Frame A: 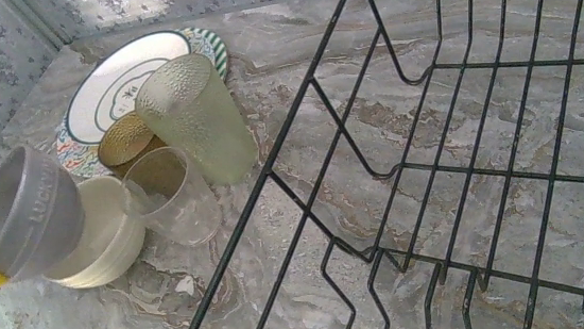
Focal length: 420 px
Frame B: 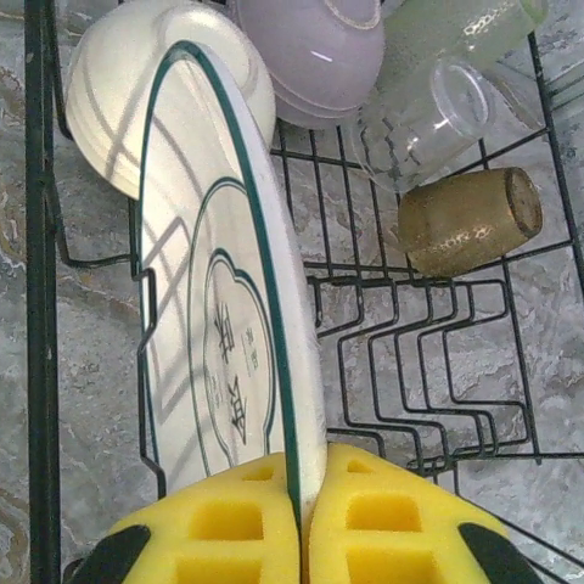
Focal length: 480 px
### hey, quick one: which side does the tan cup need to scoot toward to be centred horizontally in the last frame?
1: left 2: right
1

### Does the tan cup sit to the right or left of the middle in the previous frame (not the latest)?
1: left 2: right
1

